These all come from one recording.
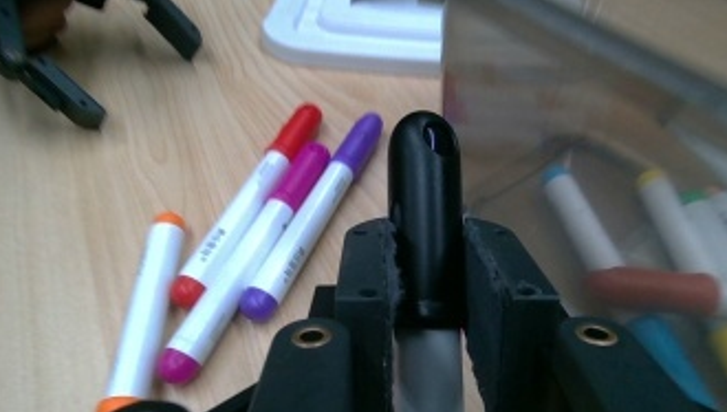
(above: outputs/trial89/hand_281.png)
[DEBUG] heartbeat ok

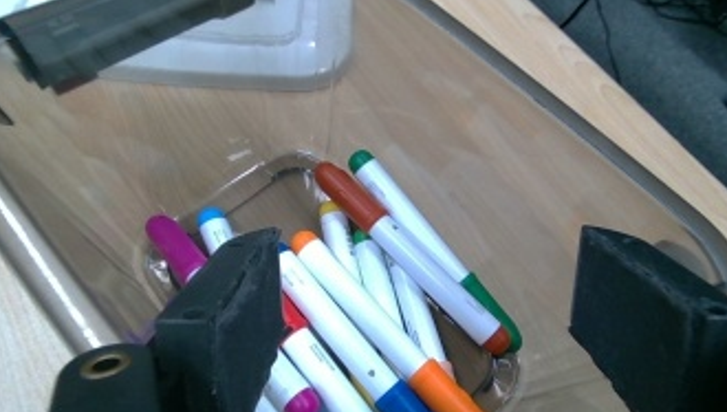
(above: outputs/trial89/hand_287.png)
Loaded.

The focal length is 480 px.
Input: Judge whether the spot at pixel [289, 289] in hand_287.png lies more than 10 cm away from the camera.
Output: Yes
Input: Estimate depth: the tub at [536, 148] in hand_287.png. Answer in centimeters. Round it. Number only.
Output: 19
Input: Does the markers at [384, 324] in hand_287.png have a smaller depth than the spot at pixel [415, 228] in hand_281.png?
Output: No
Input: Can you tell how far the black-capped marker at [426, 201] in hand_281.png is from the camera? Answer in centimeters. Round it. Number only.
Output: 11
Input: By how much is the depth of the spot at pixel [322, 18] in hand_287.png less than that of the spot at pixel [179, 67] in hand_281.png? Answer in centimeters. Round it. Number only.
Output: 10
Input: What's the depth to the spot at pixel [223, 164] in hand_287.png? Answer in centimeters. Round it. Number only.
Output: 29
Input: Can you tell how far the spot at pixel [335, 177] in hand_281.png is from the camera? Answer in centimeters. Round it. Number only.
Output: 24
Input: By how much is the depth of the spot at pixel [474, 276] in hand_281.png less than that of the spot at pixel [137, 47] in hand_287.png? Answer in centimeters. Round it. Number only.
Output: 10
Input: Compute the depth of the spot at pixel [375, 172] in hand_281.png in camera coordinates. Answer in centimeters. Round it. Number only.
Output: 26
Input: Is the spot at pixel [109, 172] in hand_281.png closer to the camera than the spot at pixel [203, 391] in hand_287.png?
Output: No
